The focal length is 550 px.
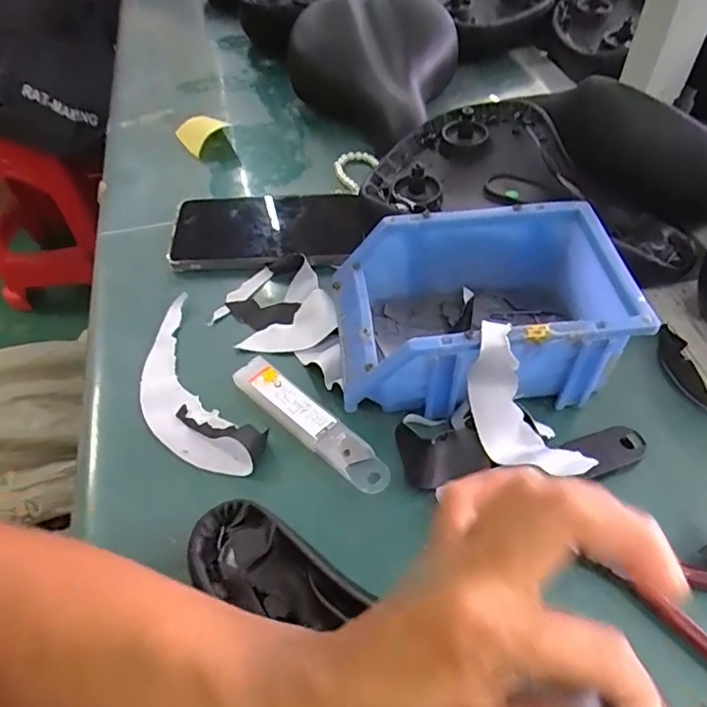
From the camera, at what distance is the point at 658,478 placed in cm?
31.6

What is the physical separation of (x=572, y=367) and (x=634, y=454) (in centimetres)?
6.3

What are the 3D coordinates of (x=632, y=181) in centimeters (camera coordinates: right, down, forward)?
(20.1, -12.4, 39.7)

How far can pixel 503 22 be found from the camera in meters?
0.708

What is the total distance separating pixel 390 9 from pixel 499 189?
353mm

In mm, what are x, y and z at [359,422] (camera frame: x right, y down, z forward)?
(4, 46, 367)

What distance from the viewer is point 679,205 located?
1.321 ft

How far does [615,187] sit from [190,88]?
55.3 cm

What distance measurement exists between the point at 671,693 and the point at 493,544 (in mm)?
168

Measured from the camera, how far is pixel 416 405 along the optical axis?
0.360m

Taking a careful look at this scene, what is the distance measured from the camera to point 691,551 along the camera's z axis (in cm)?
29.0

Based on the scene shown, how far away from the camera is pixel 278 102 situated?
0.700m

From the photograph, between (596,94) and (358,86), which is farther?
(358,86)

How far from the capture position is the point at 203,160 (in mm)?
590

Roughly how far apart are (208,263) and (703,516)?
38.8 cm

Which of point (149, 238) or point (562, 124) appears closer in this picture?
point (562, 124)

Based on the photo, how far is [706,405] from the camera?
360 mm

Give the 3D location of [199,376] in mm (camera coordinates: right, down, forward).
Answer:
(-109, 16, 392)

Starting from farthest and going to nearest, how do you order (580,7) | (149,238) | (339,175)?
(580,7), (339,175), (149,238)

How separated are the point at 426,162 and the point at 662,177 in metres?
0.197

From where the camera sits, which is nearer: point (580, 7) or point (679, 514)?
point (679, 514)

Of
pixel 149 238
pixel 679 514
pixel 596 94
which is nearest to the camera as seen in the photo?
pixel 679 514

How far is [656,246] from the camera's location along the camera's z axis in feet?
1.334
